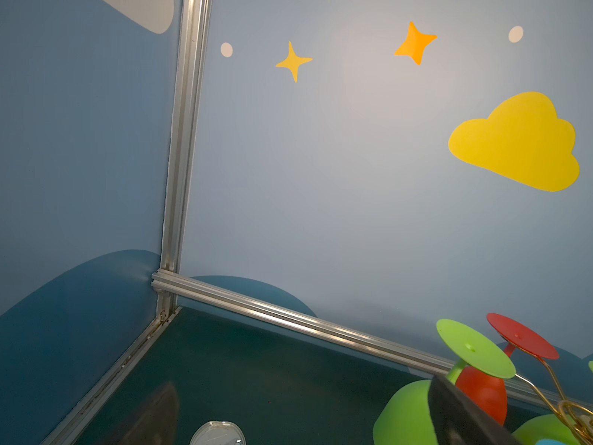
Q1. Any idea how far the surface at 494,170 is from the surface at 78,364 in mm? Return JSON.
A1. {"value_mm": 774}

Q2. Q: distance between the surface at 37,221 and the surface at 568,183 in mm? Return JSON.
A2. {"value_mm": 822}

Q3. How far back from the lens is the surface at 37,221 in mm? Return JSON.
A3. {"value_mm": 288}

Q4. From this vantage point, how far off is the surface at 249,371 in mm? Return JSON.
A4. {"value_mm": 473}

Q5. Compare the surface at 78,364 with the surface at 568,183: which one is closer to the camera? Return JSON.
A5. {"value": "surface at 78,364"}

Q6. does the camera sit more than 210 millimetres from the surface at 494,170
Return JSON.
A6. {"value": true}

